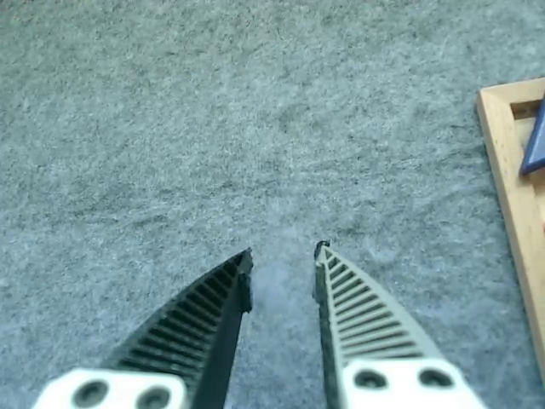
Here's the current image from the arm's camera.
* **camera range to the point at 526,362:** 0.129 m
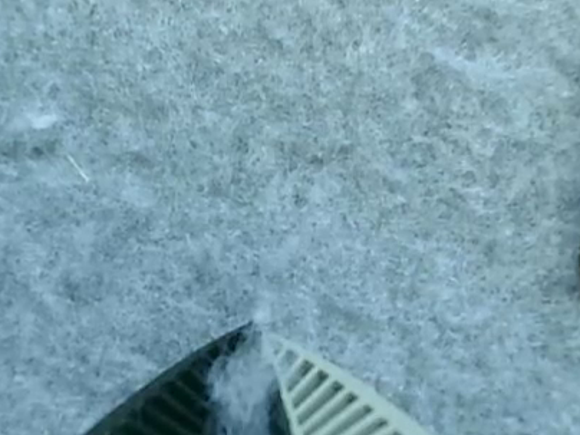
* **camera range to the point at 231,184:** 0.127 m
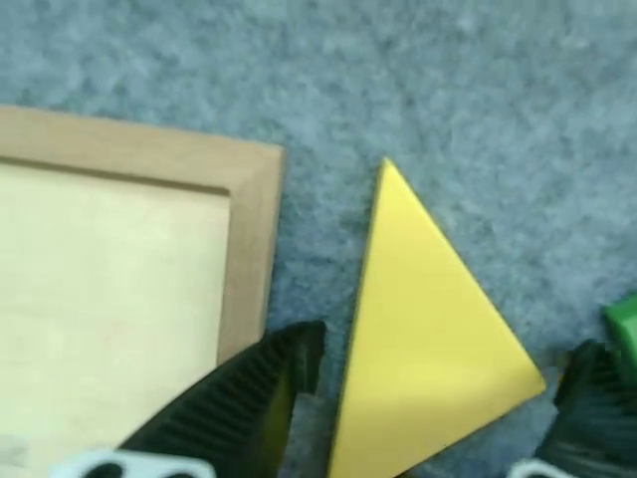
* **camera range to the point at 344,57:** 0.094 m
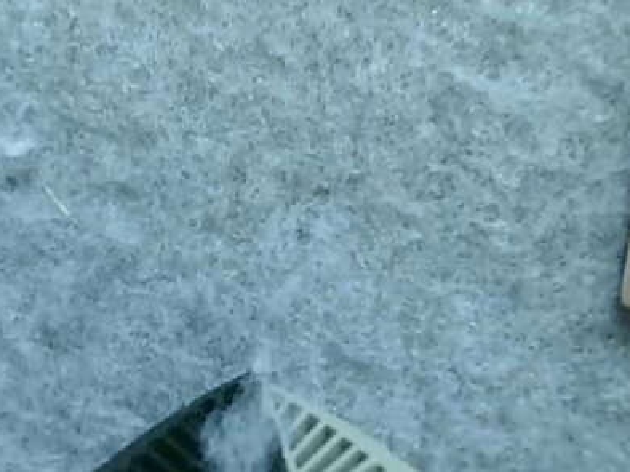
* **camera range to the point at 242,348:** 0.125 m
